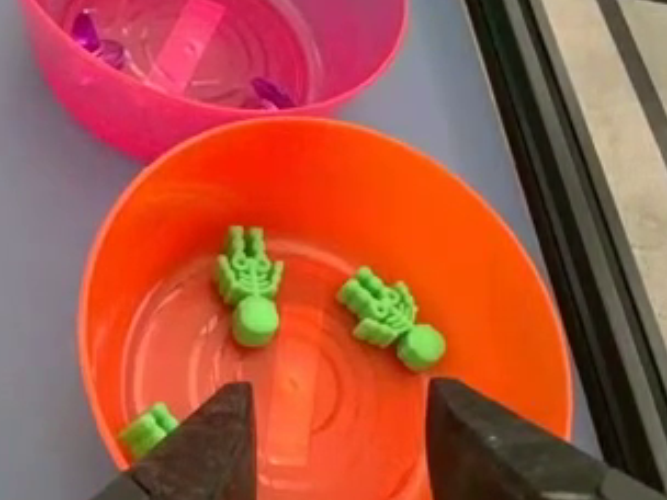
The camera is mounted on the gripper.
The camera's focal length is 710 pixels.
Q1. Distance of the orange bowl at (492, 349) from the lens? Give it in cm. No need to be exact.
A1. 20 centimetres

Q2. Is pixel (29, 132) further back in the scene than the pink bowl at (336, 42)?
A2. no

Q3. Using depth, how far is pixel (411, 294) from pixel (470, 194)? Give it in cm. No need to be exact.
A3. 4 centimetres

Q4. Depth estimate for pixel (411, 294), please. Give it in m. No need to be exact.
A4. 0.21 metres

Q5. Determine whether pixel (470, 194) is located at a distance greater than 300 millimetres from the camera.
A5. no

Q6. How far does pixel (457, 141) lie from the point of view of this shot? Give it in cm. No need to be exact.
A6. 27 centimetres

